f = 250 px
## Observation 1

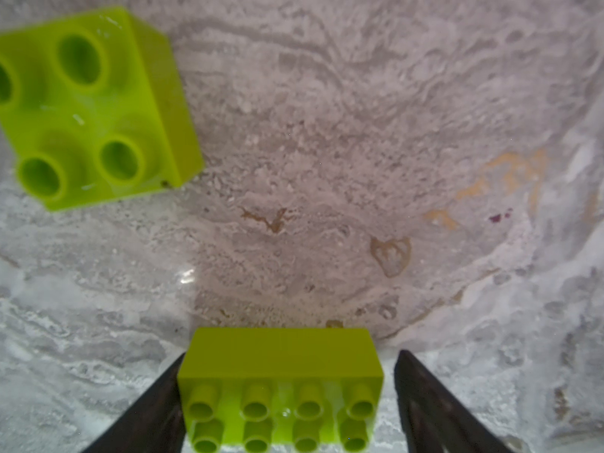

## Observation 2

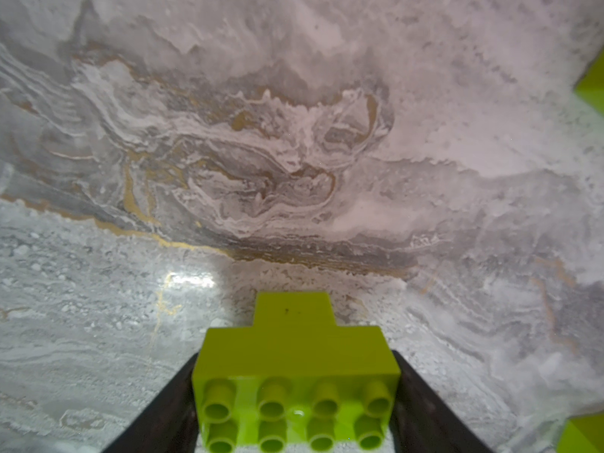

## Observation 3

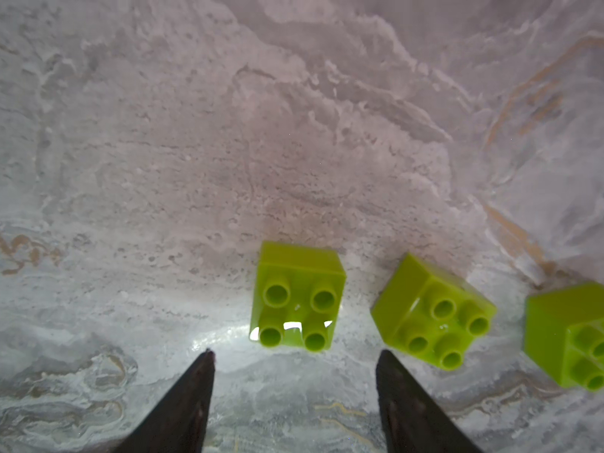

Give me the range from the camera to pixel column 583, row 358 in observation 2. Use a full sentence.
Pixel column 583, row 358 in observation 2 appears at a camera distance of 14.7 cm.
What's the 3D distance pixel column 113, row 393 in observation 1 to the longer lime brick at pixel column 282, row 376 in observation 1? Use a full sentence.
The distance from pixel column 113, row 393 in observation 1 to the longer lime brick at pixel column 282, row 376 in observation 1 is 7.9 cm.
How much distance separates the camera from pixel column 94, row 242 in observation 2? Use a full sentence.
Pixel column 94, row 242 in observation 2 appears at a camera distance of 9.6 cm.
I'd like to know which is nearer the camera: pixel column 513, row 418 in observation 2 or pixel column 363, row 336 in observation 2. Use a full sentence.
Depth-wise, of pixel column 513, row 418 in observation 2 and pixel column 363, row 336 in observation 2, the nearer is pixel column 363, row 336 in observation 2.
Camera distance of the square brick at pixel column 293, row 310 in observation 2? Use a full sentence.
The square brick at pixel column 293, row 310 in observation 2 has a depth from the camera of 10.3 cm.
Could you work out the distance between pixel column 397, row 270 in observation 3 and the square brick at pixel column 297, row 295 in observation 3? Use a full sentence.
A string stretched from pixel column 397, row 270 in observation 3 to the square brick at pixel column 297, row 295 in observation 3 would measure 4.9 cm.
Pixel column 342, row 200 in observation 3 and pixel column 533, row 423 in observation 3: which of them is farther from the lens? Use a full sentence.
In terms of distance to the camera, between pixel column 342, row 200 in observation 3 and pixel column 533, row 423 in observation 3 the larger belongs to pixel column 533, row 423 in observation 3.
